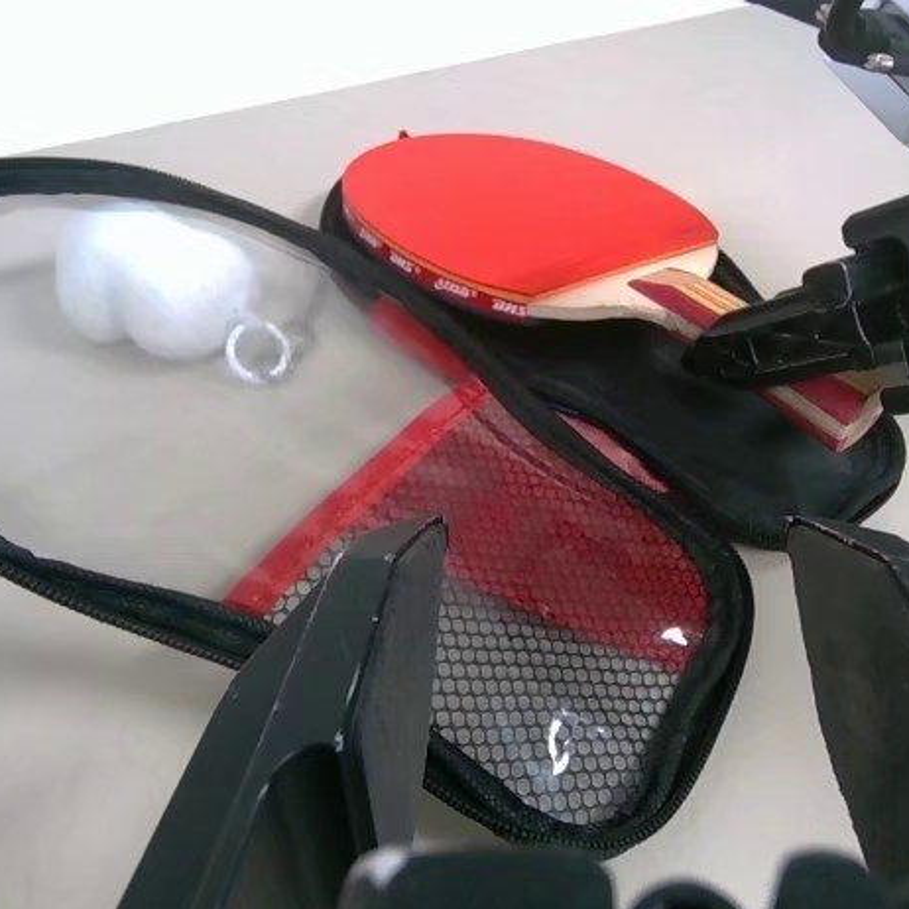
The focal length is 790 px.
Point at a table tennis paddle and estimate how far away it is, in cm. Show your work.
Position in the image: (483, 244)
Edges: (345, 210), (717, 251)
Span in the image = √((717 − 345)² + (251 − 210)²) = 374 px
Actual span ≈ 15.4 cm
Depth = focal length × actual span / span in the image = 790 × 15.4 / 374 = 32.5 cm
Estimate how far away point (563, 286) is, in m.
0.292
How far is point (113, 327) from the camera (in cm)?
26.3
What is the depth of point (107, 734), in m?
0.173
